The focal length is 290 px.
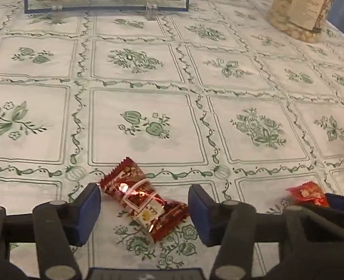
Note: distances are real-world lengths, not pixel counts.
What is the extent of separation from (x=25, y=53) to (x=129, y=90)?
111 millimetres

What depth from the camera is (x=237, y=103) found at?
261 mm

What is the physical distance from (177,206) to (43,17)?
0.271 metres

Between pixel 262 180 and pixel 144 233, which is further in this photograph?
pixel 262 180

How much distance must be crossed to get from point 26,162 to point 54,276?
0.433ft

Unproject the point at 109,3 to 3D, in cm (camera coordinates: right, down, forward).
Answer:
(-7.5, -16.7, 32.4)

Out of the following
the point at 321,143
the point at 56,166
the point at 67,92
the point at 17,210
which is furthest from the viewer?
the point at 321,143

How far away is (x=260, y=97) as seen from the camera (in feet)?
0.906

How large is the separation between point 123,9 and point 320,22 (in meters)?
0.316

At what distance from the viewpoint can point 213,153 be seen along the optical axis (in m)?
0.215

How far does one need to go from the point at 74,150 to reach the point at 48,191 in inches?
1.43

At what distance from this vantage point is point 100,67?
9.95 inches

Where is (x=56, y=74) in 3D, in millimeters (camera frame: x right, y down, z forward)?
(-100, -56, 233)

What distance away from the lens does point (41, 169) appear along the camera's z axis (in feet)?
0.561

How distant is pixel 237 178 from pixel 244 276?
0.144 metres

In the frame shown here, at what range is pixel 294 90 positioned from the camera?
0.302 meters

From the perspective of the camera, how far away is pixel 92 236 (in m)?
0.153

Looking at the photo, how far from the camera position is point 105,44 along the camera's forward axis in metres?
0.281

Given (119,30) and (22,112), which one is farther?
(119,30)

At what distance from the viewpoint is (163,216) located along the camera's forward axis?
159 millimetres

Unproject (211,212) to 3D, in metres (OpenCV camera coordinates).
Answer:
(0.015, 0.027, 0.107)

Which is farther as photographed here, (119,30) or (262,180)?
(119,30)

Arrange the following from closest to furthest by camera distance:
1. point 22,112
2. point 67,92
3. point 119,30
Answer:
1. point 22,112
2. point 67,92
3. point 119,30
